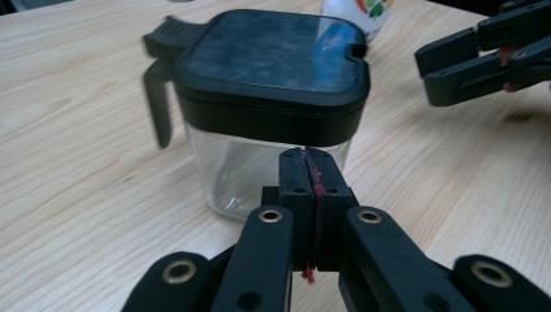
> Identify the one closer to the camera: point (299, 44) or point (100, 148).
point (299, 44)
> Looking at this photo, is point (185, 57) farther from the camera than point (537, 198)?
no
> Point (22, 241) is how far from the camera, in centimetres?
15 centimetres
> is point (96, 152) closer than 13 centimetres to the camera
no
